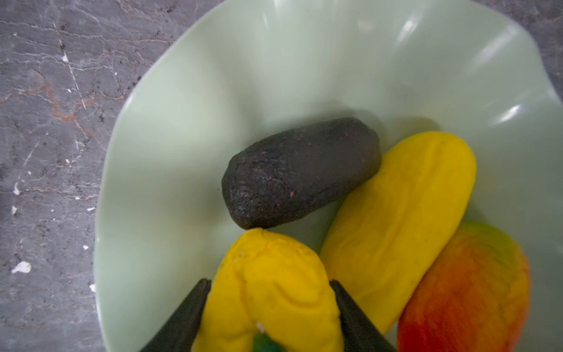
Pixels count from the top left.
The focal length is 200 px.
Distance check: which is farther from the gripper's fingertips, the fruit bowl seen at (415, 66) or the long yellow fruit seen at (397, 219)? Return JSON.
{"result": "fruit bowl"}

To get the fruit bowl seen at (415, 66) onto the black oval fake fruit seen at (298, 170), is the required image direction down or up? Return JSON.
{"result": "down"}

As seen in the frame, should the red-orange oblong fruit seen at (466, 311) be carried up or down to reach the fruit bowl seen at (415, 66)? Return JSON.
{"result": "up"}

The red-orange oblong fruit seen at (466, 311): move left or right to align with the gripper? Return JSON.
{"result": "left"}

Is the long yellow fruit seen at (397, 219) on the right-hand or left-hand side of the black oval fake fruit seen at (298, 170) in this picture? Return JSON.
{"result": "right"}

